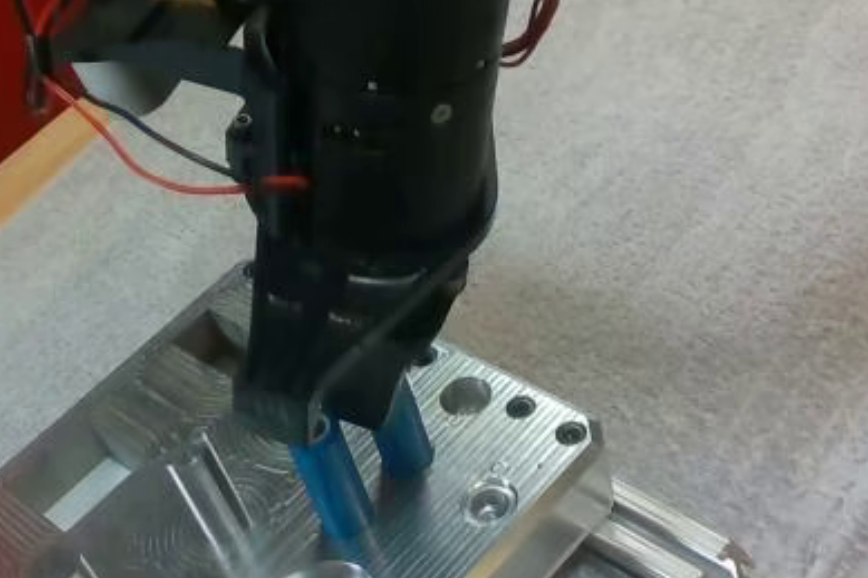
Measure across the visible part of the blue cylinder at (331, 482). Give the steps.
Actual span ≈ 1.7 cm
Opposite edges: (309, 492), (359, 471)
Span in the image = √((359 − 309)² + (492 − 471)²) = 54 px
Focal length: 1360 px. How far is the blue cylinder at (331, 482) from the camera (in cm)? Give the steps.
Depth = focal length × actual span / span in the image = 1360 × 1.7 / 54 = 42.8 cm
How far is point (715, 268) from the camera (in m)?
0.553
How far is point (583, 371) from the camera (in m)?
0.535
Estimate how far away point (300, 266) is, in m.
0.350
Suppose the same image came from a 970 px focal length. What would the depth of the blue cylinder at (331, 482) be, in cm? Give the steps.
Depth = focal length × actual span / span in the image = 970 × 1.7 / 54 = 30.5 cm
